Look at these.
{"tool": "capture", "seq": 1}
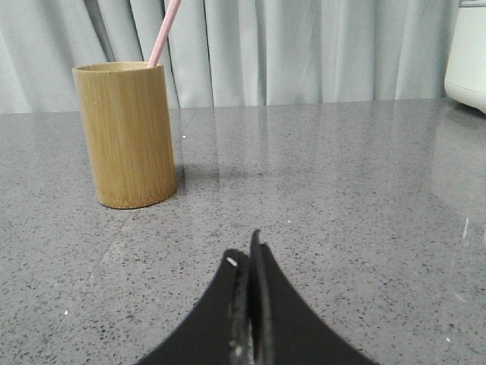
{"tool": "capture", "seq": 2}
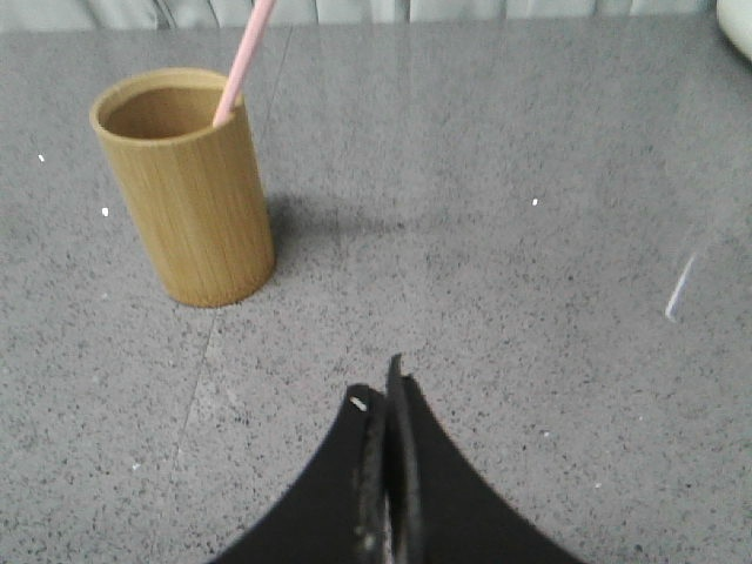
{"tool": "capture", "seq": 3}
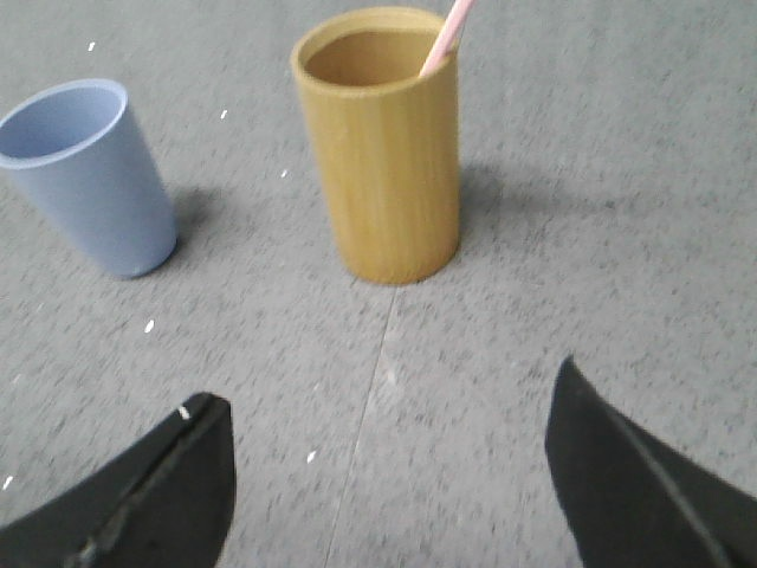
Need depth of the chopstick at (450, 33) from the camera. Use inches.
Approx. 10.1 inches.

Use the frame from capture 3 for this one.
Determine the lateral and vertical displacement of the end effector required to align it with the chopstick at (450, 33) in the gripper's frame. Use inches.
Right by 1.1 inches, up by 3.1 inches.

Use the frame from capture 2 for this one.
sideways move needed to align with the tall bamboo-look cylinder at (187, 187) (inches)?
Left by 4.1 inches.

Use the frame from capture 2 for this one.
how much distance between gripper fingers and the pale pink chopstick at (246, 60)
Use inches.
Approx. 8.9 inches.

